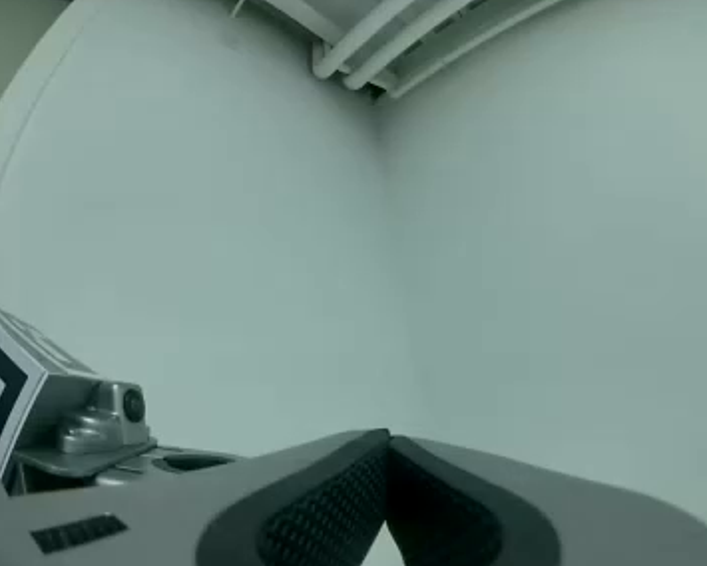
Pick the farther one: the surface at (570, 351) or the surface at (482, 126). surface at (482, 126)
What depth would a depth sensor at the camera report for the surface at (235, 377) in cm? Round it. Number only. 76
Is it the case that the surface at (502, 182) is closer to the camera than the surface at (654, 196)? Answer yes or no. no
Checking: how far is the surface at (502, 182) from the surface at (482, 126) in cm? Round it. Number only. 30
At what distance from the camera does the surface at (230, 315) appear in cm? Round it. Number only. 81
